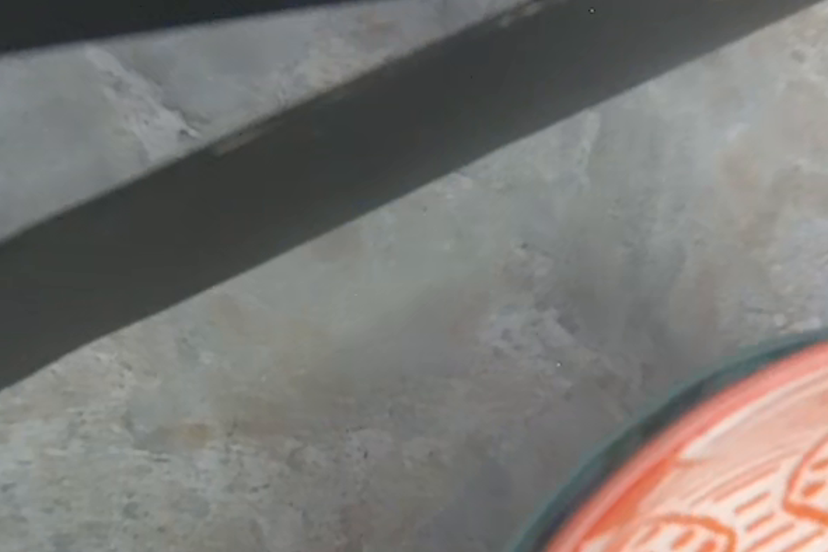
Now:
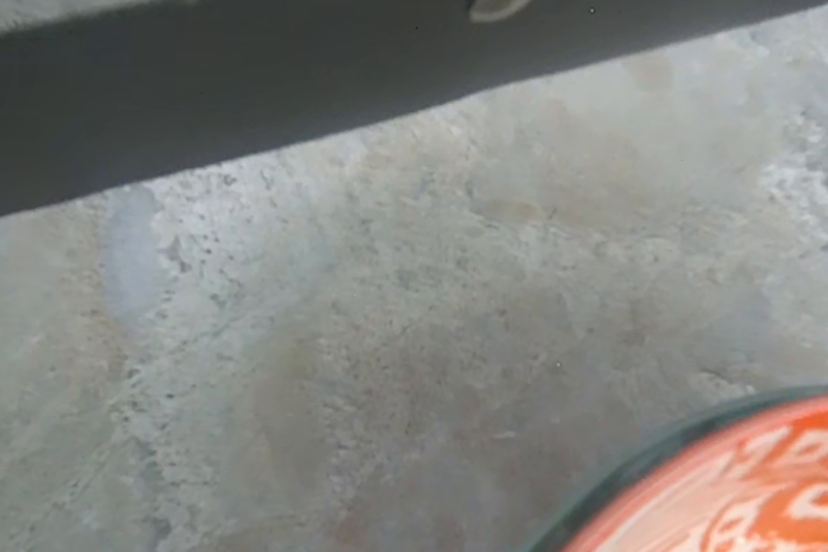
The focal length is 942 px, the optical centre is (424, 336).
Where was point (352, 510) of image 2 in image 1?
out of view
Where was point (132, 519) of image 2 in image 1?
out of view
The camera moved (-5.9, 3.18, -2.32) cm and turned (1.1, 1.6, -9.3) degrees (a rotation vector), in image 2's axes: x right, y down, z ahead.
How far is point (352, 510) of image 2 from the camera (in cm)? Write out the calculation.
Same point in image 1: out of view, so can't triangulate
Depth by eye: about 15.7 cm
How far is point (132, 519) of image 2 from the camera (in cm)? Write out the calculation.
Same point in image 1: out of view, so can't triangulate
Depth by eye: about 15.0 cm
